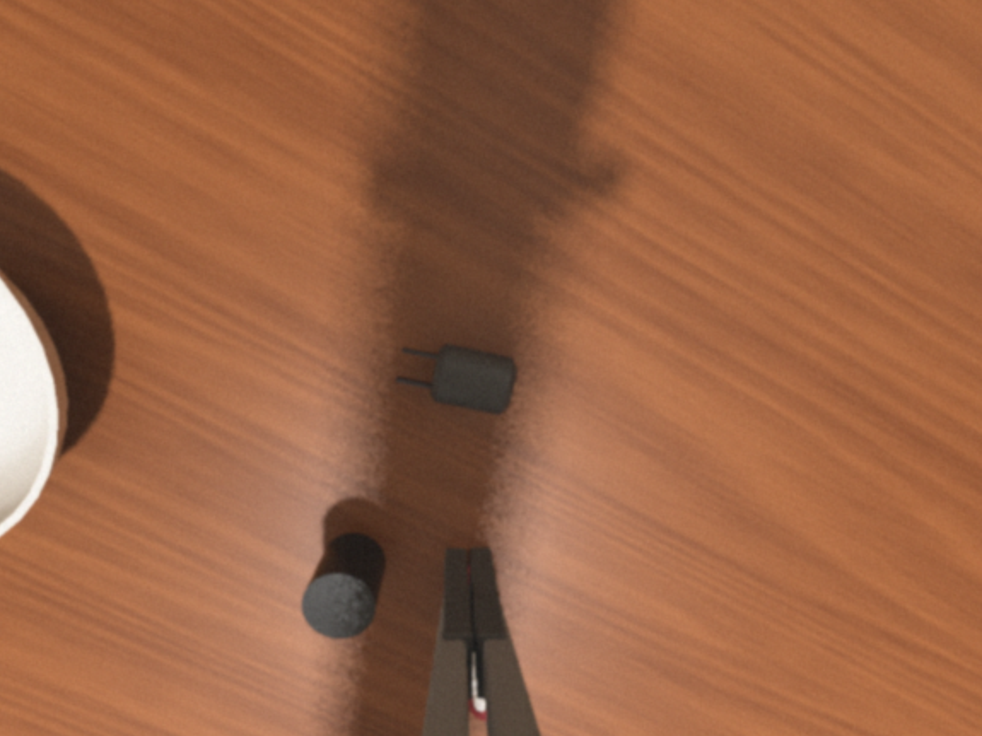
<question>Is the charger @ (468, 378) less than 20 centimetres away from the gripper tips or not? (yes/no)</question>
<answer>yes</answer>
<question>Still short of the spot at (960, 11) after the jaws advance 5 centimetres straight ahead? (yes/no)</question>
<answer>yes</answer>
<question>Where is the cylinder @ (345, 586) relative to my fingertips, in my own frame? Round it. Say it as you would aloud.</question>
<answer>left five centimetres, down three centimetres, forward four centimetres</answer>
